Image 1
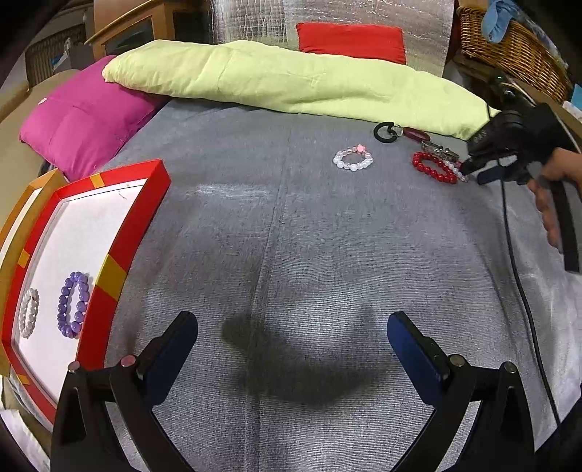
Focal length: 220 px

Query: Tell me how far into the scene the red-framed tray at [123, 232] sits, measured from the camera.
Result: ~14.2 centimetres.
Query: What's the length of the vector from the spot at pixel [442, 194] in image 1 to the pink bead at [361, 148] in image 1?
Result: ~11.1 centimetres.
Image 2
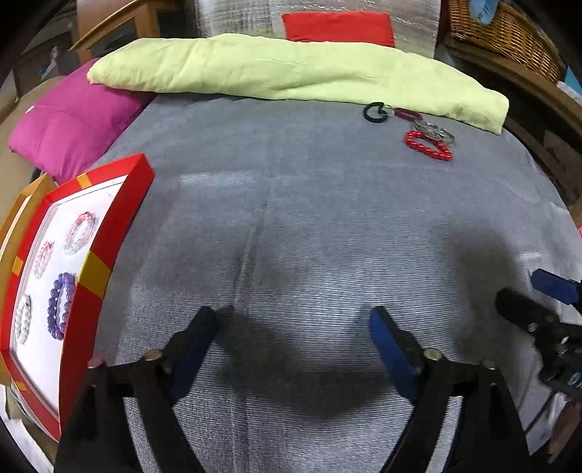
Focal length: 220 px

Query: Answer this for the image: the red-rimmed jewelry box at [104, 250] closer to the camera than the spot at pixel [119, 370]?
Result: No.
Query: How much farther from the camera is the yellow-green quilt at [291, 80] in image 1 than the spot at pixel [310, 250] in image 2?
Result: 14.0 centimetres.
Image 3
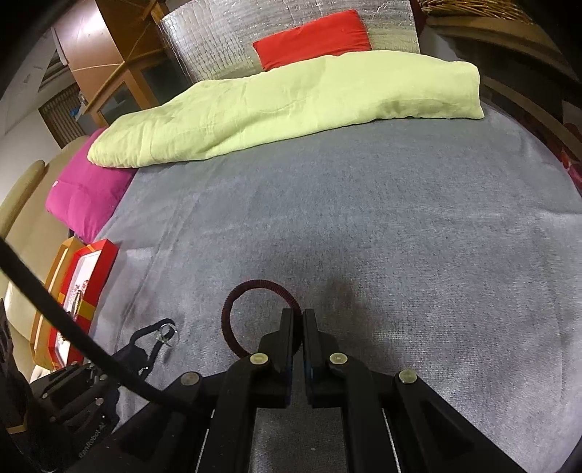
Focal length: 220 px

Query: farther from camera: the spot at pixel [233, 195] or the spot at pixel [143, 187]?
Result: The spot at pixel [143, 187].
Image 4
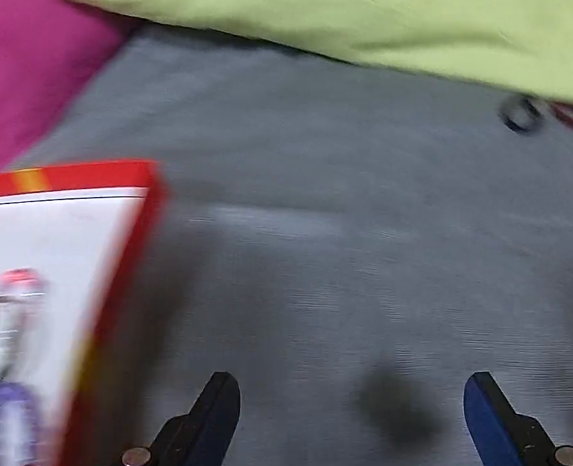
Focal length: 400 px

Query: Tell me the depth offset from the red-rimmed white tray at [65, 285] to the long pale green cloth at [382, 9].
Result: ~10.7 centimetres.
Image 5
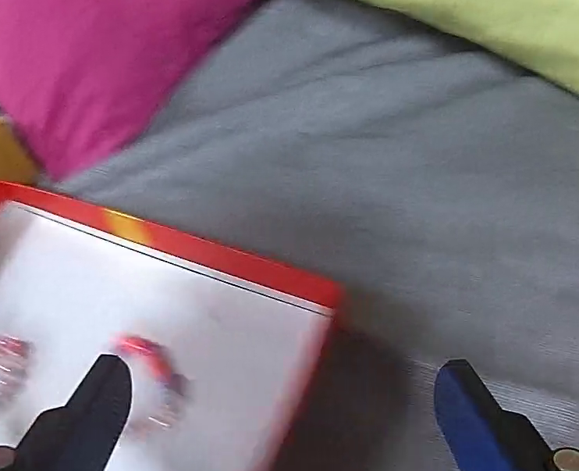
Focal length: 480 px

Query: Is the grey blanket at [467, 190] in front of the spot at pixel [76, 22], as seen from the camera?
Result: Yes.
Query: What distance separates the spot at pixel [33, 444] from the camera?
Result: ~7.3 centimetres.
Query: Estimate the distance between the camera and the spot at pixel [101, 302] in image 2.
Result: ~12.1 centimetres.
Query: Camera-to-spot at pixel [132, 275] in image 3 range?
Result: ~25.7 centimetres.
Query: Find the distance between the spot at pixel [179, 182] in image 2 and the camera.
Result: ~19.3 centimetres.
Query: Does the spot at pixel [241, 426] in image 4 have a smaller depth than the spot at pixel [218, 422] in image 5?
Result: Yes.
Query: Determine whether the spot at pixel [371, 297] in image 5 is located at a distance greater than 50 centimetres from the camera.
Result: No.
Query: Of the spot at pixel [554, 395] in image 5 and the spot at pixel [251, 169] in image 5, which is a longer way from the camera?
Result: The spot at pixel [251, 169] in image 5.
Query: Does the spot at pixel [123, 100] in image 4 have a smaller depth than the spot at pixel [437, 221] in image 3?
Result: No.
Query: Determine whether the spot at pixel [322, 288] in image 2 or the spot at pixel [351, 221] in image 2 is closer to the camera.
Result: The spot at pixel [322, 288] in image 2.
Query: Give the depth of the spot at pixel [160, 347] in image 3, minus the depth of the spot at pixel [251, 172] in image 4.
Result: -10.5 centimetres.
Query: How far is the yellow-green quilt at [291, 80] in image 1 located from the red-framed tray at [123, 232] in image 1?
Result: ~32.4 centimetres.
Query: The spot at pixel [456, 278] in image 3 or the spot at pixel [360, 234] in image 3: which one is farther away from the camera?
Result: The spot at pixel [360, 234] in image 3.
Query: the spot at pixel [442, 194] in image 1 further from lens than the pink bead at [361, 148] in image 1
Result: No.
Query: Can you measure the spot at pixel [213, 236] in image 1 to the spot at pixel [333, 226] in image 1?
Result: ~9.7 centimetres.
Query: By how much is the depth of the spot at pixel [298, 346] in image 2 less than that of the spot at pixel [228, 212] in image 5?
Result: 16.4 centimetres.
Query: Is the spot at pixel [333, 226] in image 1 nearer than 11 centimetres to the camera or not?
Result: No.
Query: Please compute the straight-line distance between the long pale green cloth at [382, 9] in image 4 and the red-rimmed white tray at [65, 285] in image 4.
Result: ~34.1 centimetres.
